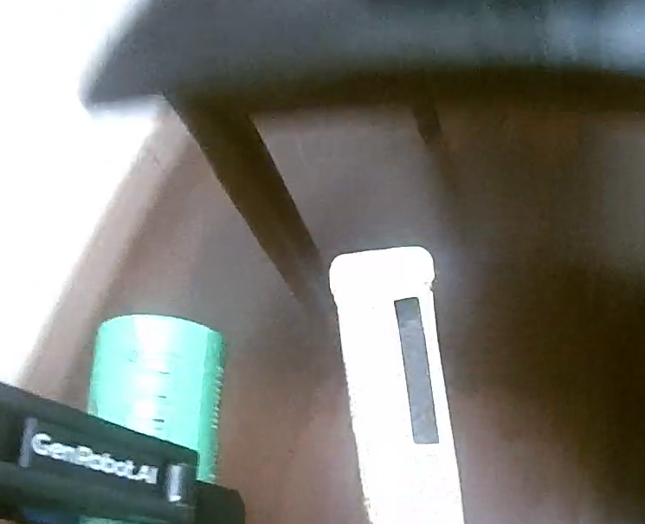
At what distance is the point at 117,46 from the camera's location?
33.0cm

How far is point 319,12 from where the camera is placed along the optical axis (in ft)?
0.915

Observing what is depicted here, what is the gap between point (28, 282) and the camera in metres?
0.773

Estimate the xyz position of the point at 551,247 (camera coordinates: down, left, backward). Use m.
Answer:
(-0.022, -0.254, -0.692)

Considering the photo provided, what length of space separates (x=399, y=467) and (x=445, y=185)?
0.679m

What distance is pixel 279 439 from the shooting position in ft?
2.224

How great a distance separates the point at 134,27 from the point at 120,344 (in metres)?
0.200

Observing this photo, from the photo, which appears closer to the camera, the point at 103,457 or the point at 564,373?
the point at 103,457

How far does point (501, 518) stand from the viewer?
1.803ft

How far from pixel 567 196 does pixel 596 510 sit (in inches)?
14.63

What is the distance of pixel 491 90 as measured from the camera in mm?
283

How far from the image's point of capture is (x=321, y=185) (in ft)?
2.827

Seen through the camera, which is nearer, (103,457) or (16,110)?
(103,457)

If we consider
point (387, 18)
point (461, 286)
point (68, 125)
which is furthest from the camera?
point (68, 125)

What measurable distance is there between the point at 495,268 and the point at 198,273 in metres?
0.386

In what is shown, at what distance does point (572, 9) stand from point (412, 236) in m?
0.534

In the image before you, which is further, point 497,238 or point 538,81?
point 497,238

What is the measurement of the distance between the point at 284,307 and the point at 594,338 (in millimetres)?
358

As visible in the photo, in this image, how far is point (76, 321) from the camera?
0.852 metres

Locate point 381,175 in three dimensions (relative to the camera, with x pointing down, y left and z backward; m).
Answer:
(-0.114, -0.074, -0.836)

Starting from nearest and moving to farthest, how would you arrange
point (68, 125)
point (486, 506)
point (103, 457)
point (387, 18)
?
point (103, 457) → point (387, 18) → point (486, 506) → point (68, 125)

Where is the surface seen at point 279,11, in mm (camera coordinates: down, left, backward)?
(-119, 23, -288)

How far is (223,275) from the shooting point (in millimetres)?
833
